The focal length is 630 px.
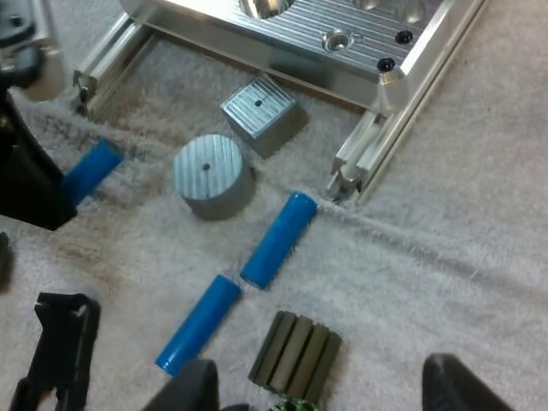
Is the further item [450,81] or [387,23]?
[450,81]

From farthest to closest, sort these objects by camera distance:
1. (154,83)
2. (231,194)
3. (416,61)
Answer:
1. (154,83)
2. (231,194)
3. (416,61)

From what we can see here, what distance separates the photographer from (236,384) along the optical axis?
36.5 cm

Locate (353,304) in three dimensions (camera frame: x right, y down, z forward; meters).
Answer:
(0.047, 0.059, 0.370)

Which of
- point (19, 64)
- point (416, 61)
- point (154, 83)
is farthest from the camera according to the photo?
point (154, 83)

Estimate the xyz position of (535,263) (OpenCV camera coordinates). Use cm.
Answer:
(14.7, 3.3, 35.5)

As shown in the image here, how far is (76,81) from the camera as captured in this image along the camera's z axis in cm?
49.0

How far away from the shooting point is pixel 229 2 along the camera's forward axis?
0.431m

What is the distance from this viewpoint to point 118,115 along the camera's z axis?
487 millimetres

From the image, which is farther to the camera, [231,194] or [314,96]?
[314,96]

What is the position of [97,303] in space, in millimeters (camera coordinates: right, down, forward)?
(-114, 64, 413)

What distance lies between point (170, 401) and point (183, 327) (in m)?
0.293

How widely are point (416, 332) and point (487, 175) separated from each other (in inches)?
4.31

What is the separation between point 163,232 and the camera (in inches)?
16.82

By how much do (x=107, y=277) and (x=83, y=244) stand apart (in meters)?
0.034

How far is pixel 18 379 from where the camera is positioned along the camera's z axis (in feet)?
1.321

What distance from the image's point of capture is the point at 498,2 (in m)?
0.447

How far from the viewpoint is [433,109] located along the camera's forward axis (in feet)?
1.377

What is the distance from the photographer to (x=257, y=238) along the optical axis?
1.336 feet

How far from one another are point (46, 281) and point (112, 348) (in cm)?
7.5

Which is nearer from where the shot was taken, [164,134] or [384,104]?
[384,104]

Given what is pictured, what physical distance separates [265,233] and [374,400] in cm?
11.9

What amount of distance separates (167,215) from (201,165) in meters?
0.048
